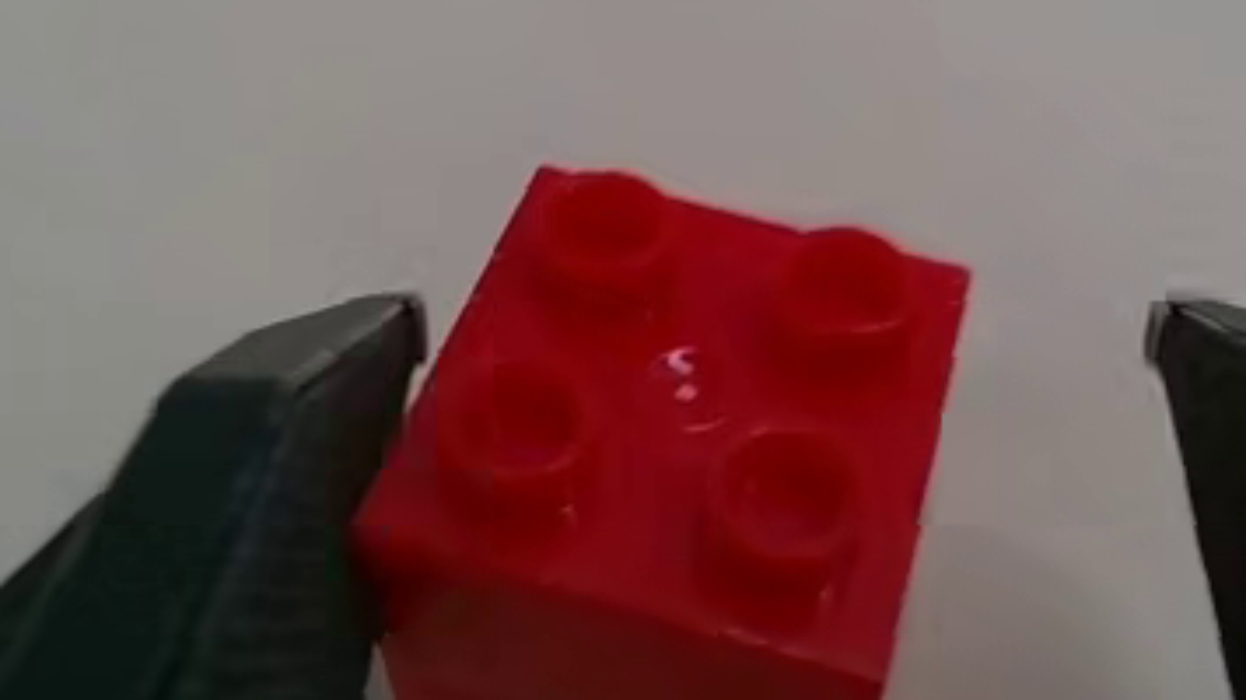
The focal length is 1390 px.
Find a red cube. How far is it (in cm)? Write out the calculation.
Position in the image: (666, 523)
Edge pixels: (401, 441), (904, 592)
Span in the image = √((904 - 401)² + (592 - 441)²) = 525 px
True span ≈ 3.0 cm
Depth = focal length × true span / span in the image = 1390 × 3.0 / 525 = 7.9 cm
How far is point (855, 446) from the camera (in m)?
0.086
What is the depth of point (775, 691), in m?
0.080
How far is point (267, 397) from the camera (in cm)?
7.2
